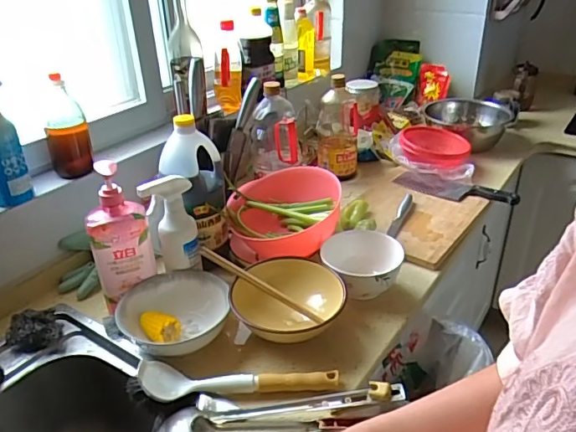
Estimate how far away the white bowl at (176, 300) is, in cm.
79.2
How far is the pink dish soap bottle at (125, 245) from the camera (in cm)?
79.8
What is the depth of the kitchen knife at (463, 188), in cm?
118.1
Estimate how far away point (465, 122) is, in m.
1.436
